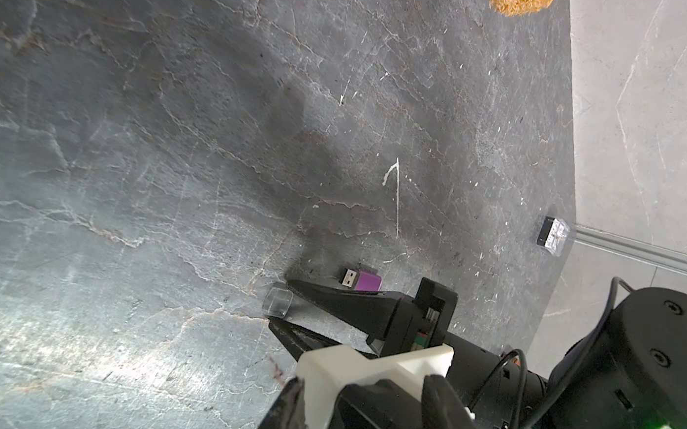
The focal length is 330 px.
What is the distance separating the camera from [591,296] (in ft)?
2.734

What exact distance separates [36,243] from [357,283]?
187 millimetres

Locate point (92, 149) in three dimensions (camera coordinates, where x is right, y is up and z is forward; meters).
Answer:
(-0.101, 0.025, 0.141)

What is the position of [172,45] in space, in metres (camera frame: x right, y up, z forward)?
(-0.074, 0.069, 0.149)

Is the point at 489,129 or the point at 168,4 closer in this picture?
the point at 168,4

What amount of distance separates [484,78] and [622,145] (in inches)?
18.98

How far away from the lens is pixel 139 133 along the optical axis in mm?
149

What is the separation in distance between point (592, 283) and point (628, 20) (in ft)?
2.125

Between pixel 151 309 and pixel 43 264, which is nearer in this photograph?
pixel 43 264

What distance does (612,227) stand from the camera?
816 millimetres

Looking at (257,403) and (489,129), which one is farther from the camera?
(489,129)

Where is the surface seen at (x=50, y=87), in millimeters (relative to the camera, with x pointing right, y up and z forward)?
(-106, 43, 128)

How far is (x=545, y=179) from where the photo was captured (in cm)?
55.1

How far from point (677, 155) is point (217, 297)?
78.3cm

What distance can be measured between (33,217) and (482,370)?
8.32 inches

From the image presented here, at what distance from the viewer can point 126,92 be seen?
14.3 centimetres

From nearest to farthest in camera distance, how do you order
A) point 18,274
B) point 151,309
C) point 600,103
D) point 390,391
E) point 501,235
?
point 390,391 → point 18,274 → point 151,309 → point 501,235 → point 600,103

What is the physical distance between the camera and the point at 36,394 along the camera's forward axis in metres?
0.150

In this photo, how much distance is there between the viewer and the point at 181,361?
0.622 ft

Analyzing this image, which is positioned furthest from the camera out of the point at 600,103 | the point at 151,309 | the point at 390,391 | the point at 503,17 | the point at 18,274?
the point at 600,103

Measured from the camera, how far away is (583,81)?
1.785 feet

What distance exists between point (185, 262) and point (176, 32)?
10.1 cm

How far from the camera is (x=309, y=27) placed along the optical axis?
0.621ft
